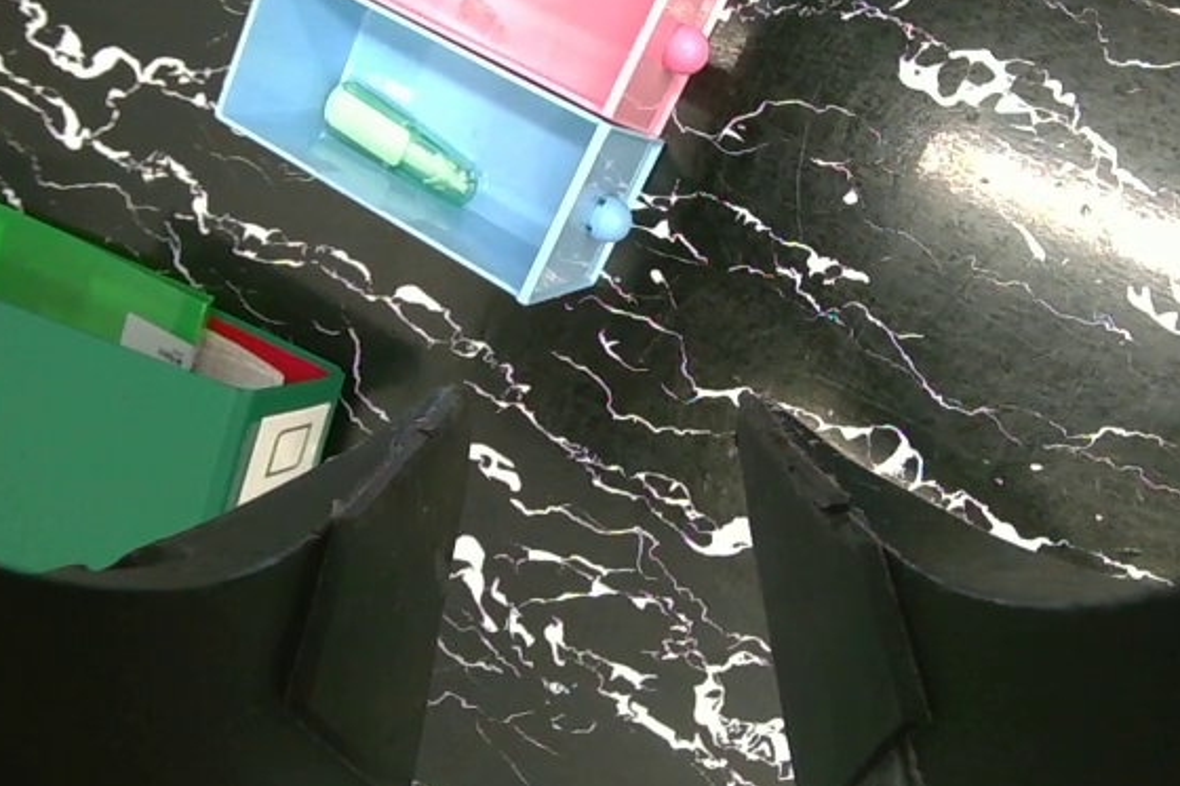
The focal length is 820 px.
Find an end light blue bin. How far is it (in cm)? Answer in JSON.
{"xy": [270, 104], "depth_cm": 37.1}
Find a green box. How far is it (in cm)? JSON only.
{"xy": [85, 447], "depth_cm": 35.4}
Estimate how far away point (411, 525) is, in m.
0.109
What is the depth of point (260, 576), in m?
0.065
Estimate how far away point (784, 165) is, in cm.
35.4
